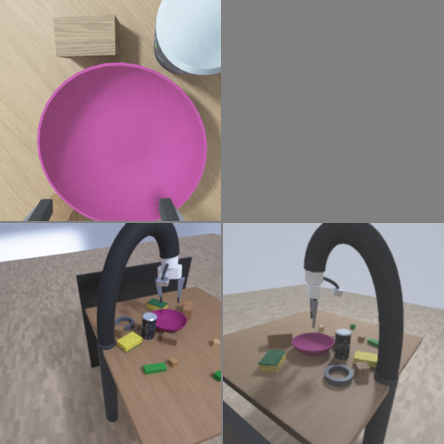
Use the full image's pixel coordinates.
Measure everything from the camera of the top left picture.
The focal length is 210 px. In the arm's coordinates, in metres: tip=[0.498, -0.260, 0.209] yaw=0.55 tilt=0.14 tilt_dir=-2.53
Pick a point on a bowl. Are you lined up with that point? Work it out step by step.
Bowl: at (121, 142)
Going straight down, the gripper lands at: (127, 141)
Offset right in the picture ≈ -0.008 m
Offset up in the picture ≈ -0.003 m
Picture right, in the arm's axes = (cos(yaw), sin(yaw)) = (cos(0.55), sin(0.55)) = (0.853, 0.523)
Picture up, in the arm's axes = (-sin(yaw), cos(yaw)) = (-0.523, 0.853)
Move = offset right × picture right + offset up × picture up = -0.008 × (0.853, 0.523) + (-0.003) × (-0.523, 0.853) = (-0.005, -0.007) m
New position = tip + move = (0.498, -0.260) + (-0.005, -0.007) = (0.493, -0.267) m
Length of the move = √((-0.005)² + (-0.007)²) = 0.009 m
Lined up (within 0.02 m)? 0.009 < 0.02, so yes
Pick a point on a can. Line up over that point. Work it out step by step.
Can: at (206, 34)
Going straight down, the gripper lands at: (127, 141)
Offset right in the picture ≈ 0.062 m
Offset up in the picture ≈ 0.113 m
Picture right, in the arm's axes = (cos(yaw), sin(yaw)) = (cos(0.55), sin(0.55)) = (0.853, 0.523)
Picture up, in the arm's axes = (-sin(yaw), cos(yaw)) = (-0.523, 0.853)
Move = offset right × picture right + offset up × picture up = 0.062 × (0.853, 0.523) + 0.113 × (-0.523, 0.853) = (-0.006, 0.129) m
New position = tip + move = (0.498, -0.260) + (-0.006, 0.129) = (0.492, -0.131) m
Length of the move = √((-0.006)² + 0.129²) = 0.129 m
Lined up to begin with (within 0.02 m)? 0.129 ≥ 0.02, so no
